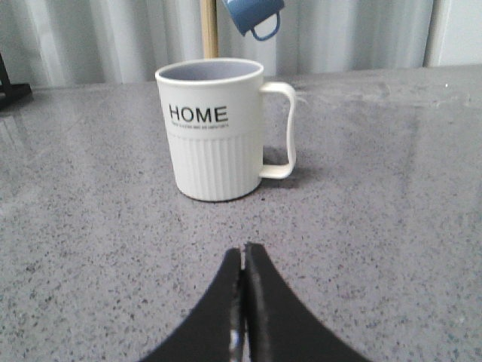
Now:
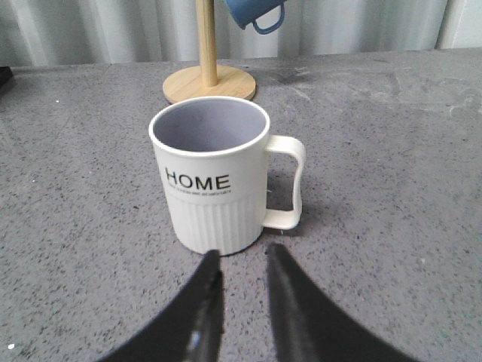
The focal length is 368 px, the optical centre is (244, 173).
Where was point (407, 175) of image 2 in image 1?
[397, 146]
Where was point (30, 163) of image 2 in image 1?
[43, 146]
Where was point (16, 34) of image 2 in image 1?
[37, 55]
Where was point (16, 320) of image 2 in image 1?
[22, 248]
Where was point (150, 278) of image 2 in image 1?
[152, 218]
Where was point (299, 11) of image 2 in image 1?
[295, 34]
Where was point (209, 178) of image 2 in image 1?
[209, 109]
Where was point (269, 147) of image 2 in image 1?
[263, 88]
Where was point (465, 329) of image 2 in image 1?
[454, 245]
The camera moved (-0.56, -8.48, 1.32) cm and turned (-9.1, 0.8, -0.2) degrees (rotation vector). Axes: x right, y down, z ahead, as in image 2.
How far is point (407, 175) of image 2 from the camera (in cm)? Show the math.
Same point in image 1: (397, 146)
Lens distortion: small
Without the rotation = (397, 146) rotated by (9.1, -0.8, 0.2) degrees = (395, 87)
Parallax in y = 87 − 175 = -88 px
Pixels from centre = 87 − 173 = -86 px
Depth = (focal length × move down − pixels from centre × move ahead) / parallax = (368 × (-8.48) − (-86) × 1.32) / (-88) = (-3120.64 − (-113.52)) / (-88) = -3007.12 / (-88) = 34.2 cm
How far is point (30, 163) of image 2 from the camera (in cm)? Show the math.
Same point in image 1: (43, 146)
Lens distortion: small
Without the rotation = (43, 146) rotated by (9.1, -0.8, 0.2) degrees = (31, 85)
Parallax in y = 85 − 163 = -78 px
Pixels from centre = 85 − 173 = -88 px
Depth = (focal length × move down − pixels from centre × move ahead) / parallax = (368 × (-8.48) − (-88) × 1.32) / (-78) = (-3120.64 − (-116.16)) / (-78) = -3004.48 / (-78) = 38.5 cm
